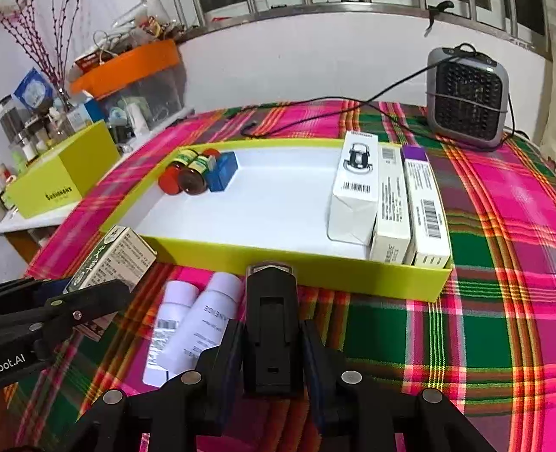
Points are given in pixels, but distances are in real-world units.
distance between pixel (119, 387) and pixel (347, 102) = 526 mm.
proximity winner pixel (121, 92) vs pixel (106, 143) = Pixel (106, 143).
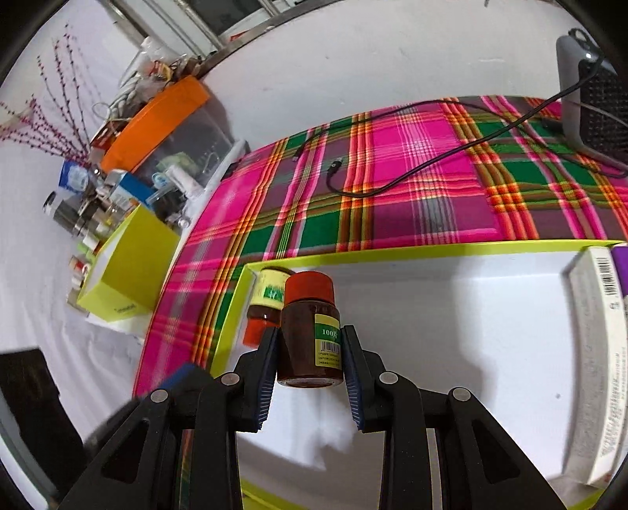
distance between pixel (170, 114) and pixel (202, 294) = 341 mm.
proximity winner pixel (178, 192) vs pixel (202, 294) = Pixel (202, 294).
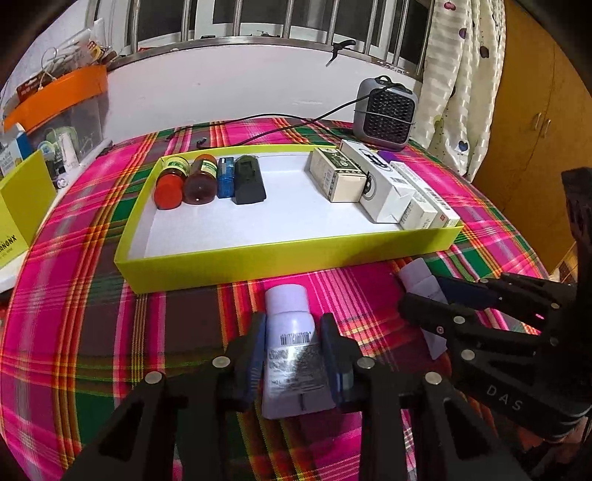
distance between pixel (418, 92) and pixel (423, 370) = 967 mm.
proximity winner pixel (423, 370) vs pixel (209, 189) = Pixel (423, 370).
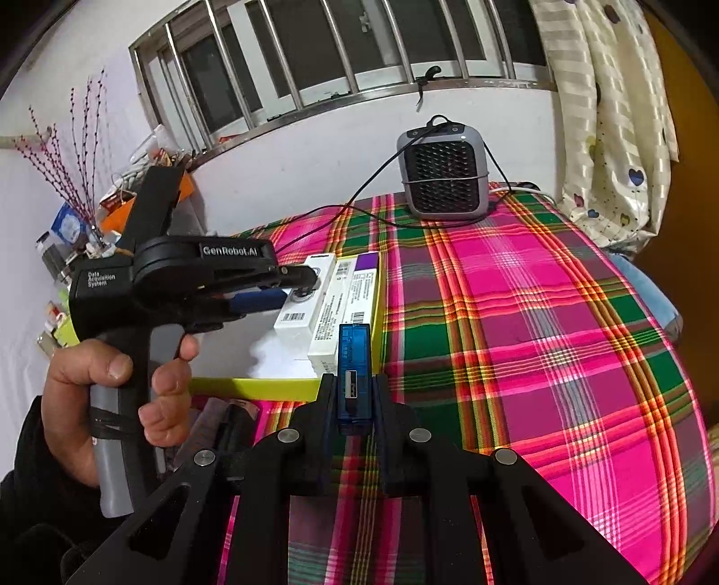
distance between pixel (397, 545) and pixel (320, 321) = 170 mm.
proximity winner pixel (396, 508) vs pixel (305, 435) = Pixel (305, 435).
